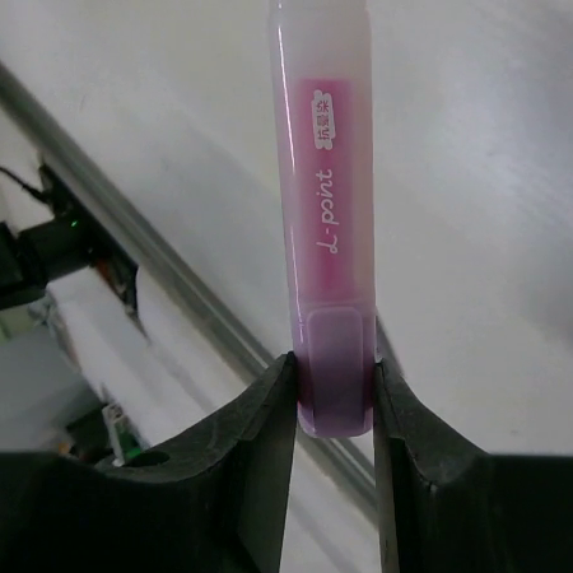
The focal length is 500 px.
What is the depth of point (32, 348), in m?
2.590
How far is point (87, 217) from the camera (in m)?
0.541
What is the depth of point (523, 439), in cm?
24.7
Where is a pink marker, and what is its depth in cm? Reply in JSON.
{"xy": [320, 37], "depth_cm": 10.7}
